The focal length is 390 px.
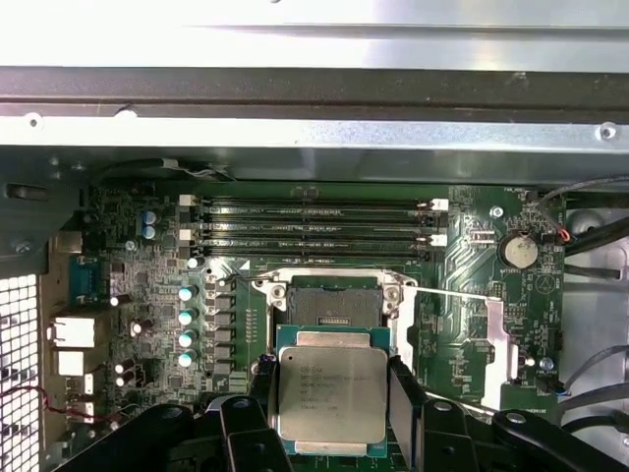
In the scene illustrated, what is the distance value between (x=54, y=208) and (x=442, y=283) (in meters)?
0.218

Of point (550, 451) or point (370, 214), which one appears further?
point (370, 214)

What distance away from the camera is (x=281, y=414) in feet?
0.504

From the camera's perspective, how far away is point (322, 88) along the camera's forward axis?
0.302 ft

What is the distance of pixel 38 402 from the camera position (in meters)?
0.215

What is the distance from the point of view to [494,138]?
0.305ft

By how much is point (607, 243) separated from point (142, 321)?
30.1cm

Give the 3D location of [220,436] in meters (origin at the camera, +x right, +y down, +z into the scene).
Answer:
(-0.023, 0.049, 0.099)

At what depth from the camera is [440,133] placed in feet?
0.306

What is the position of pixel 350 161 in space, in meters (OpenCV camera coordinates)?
(0.017, -0.037, 0.176)

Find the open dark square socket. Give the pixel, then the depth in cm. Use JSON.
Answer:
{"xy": [333, 305], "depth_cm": 24.3}

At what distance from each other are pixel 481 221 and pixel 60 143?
0.223 metres

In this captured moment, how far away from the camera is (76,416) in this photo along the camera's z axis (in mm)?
237

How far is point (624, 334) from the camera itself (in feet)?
0.841

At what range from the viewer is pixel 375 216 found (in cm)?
24.1

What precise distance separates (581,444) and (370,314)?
154mm

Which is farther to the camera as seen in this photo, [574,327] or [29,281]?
[574,327]
